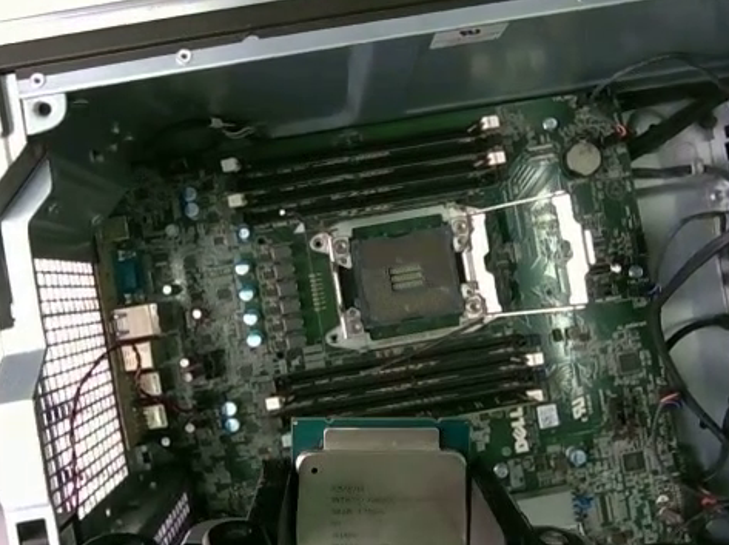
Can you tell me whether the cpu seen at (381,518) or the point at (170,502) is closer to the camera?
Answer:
The cpu seen at (381,518), I think.
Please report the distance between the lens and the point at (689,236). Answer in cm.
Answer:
38.0 cm, roughly.
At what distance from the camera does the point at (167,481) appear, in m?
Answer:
It's 0.325 m away.
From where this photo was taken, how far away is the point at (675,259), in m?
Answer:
It's 0.379 m away.
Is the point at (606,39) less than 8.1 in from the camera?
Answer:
No
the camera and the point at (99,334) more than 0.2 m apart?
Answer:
Yes
